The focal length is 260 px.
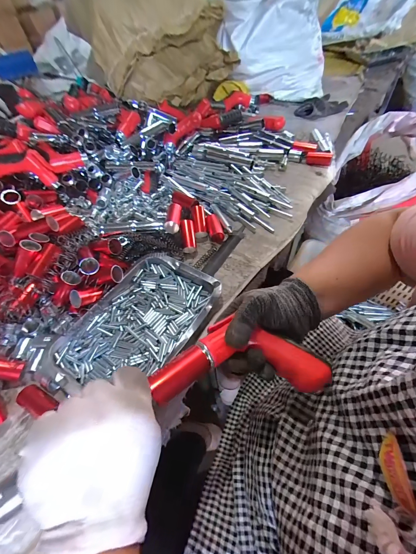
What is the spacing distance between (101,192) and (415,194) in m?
0.812

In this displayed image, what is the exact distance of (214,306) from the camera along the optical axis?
0.432 meters

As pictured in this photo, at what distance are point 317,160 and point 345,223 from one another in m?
0.213

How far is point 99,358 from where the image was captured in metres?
0.386

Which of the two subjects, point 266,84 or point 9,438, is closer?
point 9,438

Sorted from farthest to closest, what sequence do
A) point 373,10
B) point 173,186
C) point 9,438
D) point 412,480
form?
point 373,10
point 173,186
point 9,438
point 412,480

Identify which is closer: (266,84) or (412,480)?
(412,480)

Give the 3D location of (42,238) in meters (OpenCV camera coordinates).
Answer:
(-0.298, -0.069, 0.459)

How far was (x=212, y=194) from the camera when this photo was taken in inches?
23.18

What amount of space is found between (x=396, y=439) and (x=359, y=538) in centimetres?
6.3

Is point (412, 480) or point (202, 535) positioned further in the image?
point (202, 535)

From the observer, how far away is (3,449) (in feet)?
1.097

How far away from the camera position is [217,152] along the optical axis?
68.2cm

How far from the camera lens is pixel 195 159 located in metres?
0.666

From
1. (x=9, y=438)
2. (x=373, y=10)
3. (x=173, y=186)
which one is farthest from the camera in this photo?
(x=373, y=10)

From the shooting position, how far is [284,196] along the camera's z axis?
58.9cm

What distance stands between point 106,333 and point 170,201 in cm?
33.6

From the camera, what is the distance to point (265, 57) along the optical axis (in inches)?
32.37

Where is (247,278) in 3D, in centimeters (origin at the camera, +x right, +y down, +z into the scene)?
(7.0, 0.3, 46.0)

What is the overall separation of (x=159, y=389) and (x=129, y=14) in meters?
1.087

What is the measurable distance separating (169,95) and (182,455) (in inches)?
42.55

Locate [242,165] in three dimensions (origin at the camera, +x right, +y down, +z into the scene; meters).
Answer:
(0.086, -0.279, 0.635)

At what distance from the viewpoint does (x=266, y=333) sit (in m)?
0.268
